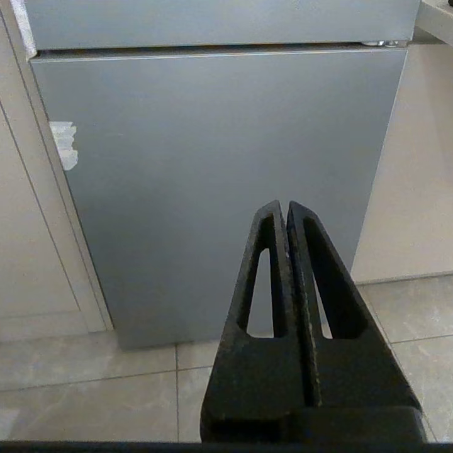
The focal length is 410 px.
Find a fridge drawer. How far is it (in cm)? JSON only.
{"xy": [82, 24], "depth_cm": 56.2}
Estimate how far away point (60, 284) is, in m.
0.943
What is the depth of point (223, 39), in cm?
61.0
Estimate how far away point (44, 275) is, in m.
0.918
